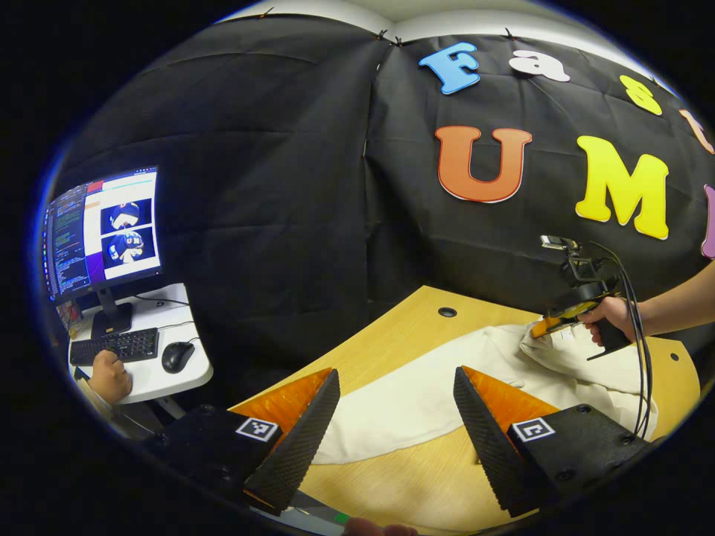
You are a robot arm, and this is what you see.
Point (307, 104) appears at a camera distance of 592 millimeters.
The wooden counter located at (404, 335) is at a depth of 481 millimeters.
Point (262, 260) has a depth from the camera of 713 millimeters.
The vector from point (307, 104) to point (258, 232) has a length of 496 millimeters.
The photo places point (520, 133) at a depth of 472 millimeters.
Point (322, 260) lies at roughly 797 millimeters from the camera.
How much farther point (258, 232) is than point (266, 433) from the camera: 617 millimeters.
